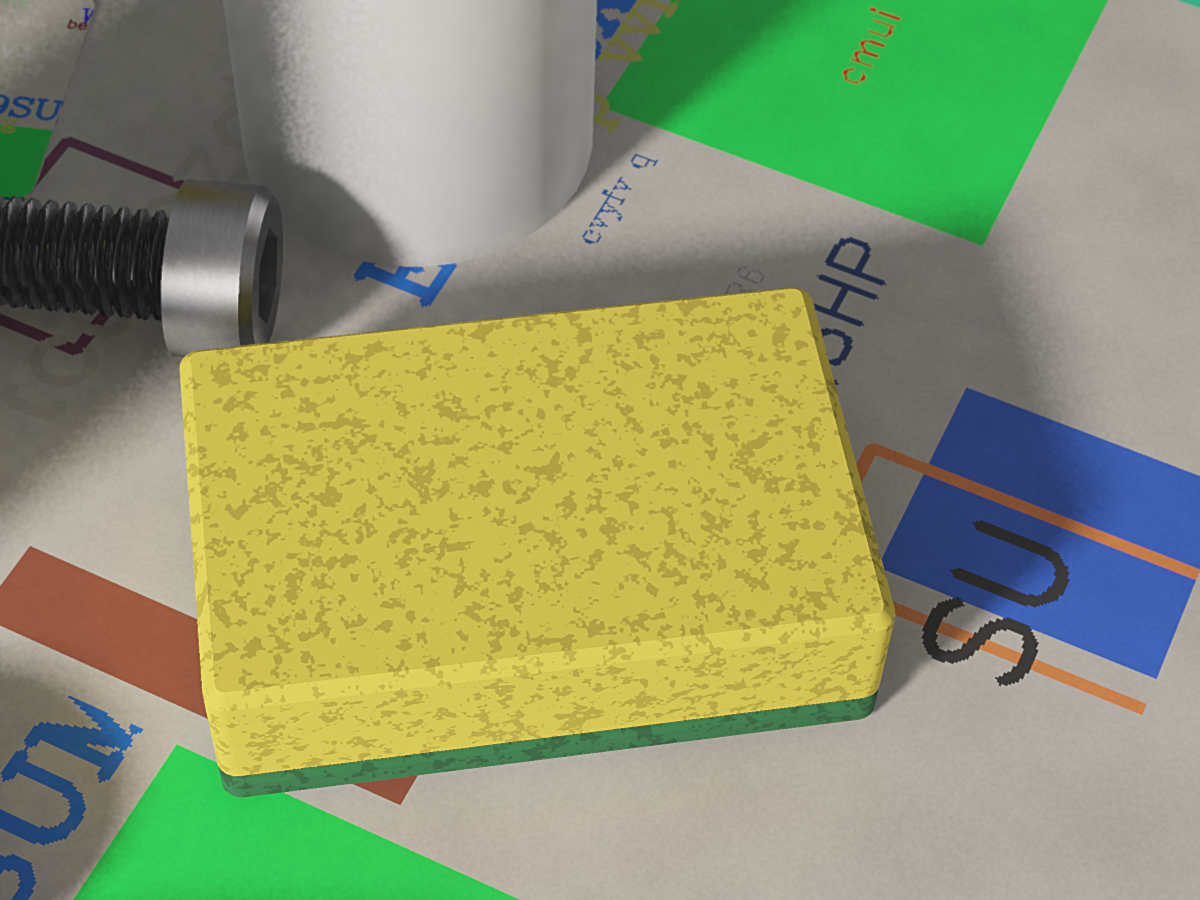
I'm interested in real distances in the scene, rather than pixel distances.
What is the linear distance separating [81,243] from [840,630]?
148 mm

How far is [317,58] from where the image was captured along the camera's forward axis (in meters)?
0.41

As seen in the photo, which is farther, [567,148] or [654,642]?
[567,148]

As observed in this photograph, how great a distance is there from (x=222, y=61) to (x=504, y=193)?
0.07 meters

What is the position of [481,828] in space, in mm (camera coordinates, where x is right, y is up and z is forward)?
(-18, -59, 382)

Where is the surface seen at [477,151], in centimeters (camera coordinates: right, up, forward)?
(-2.1, 5.2, 42.8)

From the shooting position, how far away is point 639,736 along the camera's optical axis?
0.39 m

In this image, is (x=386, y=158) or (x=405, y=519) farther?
(x=386, y=158)

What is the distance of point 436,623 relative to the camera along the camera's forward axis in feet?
1.21

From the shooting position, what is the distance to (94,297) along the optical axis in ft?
1.39

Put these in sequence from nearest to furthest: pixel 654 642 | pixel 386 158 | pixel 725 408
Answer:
1. pixel 654 642
2. pixel 725 408
3. pixel 386 158

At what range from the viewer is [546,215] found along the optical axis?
1.490 ft

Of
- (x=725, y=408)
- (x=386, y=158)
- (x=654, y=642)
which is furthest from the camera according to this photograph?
(x=386, y=158)

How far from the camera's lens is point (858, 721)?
1.296 ft

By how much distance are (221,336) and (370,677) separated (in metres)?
0.08

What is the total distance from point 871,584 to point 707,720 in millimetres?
36

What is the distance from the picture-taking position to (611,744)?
388 millimetres

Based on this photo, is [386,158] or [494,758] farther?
[386,158]

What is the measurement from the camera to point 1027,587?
1.348ft

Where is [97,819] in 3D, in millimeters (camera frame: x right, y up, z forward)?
(-78, -57, 382)

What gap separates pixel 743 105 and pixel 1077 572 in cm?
11.9

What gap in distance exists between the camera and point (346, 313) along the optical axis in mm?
442

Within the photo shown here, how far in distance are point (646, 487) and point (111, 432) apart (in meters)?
0.10
